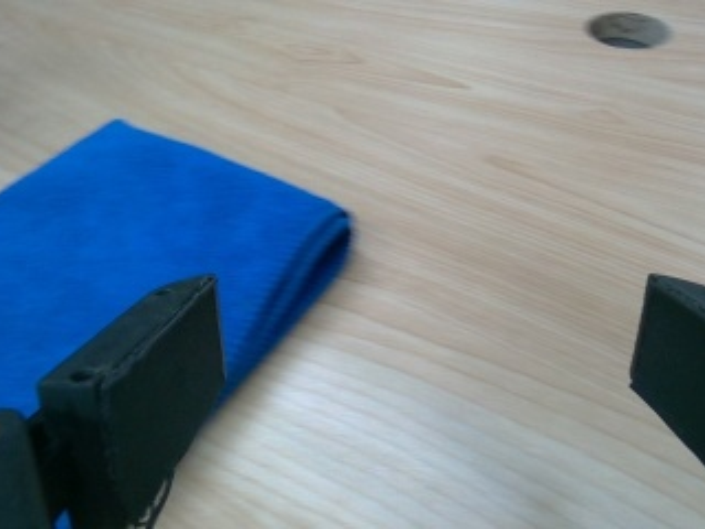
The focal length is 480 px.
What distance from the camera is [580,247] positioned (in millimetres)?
188

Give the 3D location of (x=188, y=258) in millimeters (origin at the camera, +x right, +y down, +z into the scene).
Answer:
(-66, -2, 200)

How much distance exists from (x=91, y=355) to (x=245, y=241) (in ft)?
0.433

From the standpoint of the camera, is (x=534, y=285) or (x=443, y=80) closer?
(x=534, y=285)

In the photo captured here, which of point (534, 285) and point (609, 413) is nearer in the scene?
point (609, 413)

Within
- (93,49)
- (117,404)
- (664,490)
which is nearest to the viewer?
(117,404)

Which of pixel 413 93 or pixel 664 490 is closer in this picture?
pixel 664 490

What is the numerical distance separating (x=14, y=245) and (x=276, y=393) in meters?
0.140

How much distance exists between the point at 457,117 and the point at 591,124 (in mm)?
69

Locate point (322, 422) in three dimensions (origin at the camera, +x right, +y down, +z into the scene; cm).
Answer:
(-0.9, 5.2, 15.8)

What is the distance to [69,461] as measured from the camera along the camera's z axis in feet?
0.208

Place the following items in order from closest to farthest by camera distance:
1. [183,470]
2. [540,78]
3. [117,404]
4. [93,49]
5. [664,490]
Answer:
1. [117,404]
2. [664,490]
3. [183,470]
4. [540,78]
5. [93,49]

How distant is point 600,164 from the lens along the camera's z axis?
0.217 m

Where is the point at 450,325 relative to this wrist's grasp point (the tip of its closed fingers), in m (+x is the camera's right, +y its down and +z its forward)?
(0.019, 0.016, 0.063)

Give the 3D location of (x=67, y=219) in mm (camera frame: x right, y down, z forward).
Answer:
(-127, -20, 223)

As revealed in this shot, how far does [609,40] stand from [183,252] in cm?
28.0

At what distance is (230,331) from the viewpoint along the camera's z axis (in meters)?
0.172

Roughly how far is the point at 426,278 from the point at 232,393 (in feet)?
0.272

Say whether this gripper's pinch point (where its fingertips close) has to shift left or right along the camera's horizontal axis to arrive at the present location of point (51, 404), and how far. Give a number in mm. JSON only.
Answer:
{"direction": "left", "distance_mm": 54}

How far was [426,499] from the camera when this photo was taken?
0.139 meters

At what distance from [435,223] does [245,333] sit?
0.300 ft

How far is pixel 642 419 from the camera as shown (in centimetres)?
14.3

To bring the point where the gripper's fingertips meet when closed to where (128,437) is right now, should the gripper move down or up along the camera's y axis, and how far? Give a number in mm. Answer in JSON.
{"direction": "down", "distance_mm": 17}

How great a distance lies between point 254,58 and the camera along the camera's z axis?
31.9 centimetres

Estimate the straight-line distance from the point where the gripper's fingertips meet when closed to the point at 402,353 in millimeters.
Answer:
63

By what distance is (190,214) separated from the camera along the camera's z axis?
0.215 metres

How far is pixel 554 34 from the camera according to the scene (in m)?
0.296
